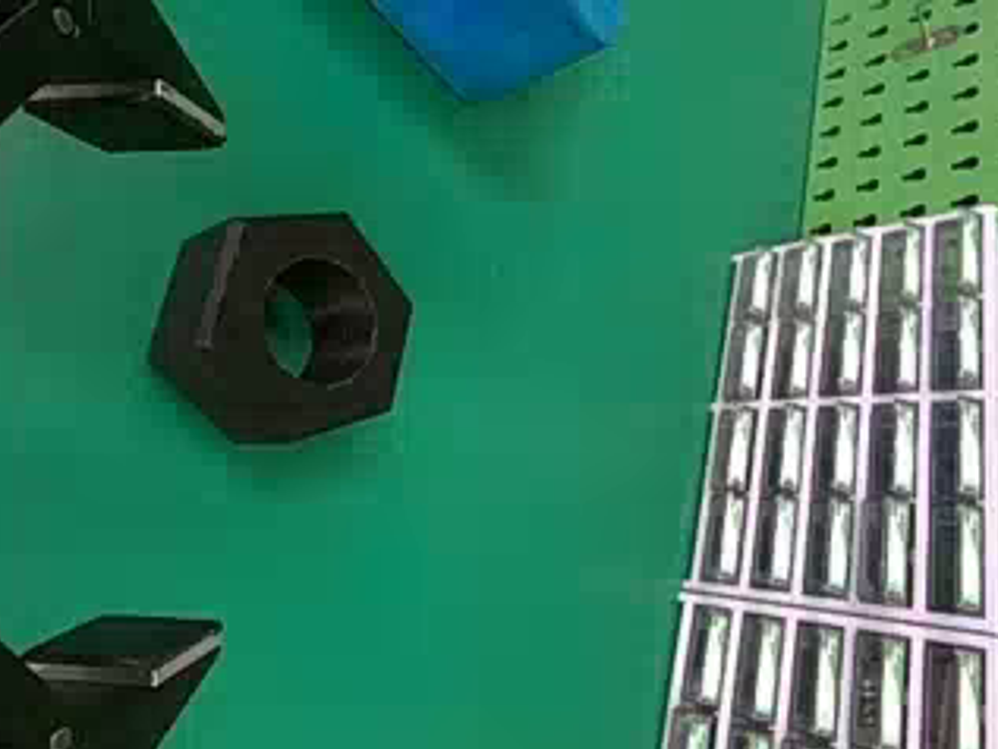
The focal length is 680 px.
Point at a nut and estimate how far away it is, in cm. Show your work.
Position in the image: (303, 256)
Endpoints: (155, 328), (407, 328)
Span in pixels = 407 - 155 = 252 px
Actual span ≈ 9.7 cm
Depth = focal length * actual span / span in pixels = 680 * 9.7 / 252 = 26.2 cm
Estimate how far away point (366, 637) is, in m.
0.337
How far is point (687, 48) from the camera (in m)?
0.628
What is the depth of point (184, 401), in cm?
27.6
